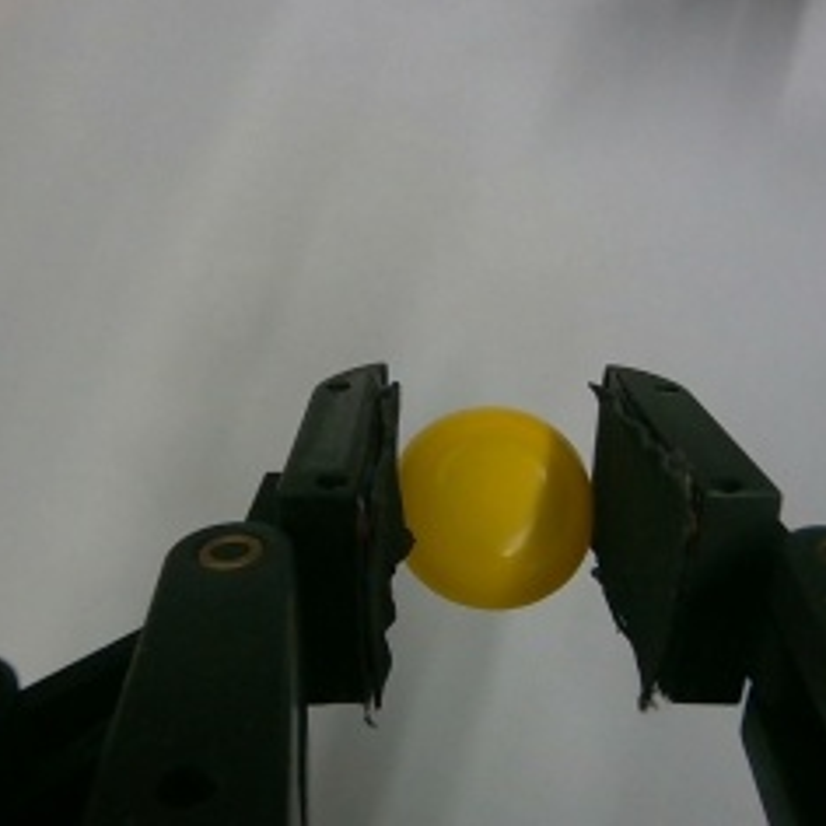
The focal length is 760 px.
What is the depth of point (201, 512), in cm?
20.1
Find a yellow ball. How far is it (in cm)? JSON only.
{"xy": [498, 495], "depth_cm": 8.8}
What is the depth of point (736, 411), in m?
0.206
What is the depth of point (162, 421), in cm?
21.0
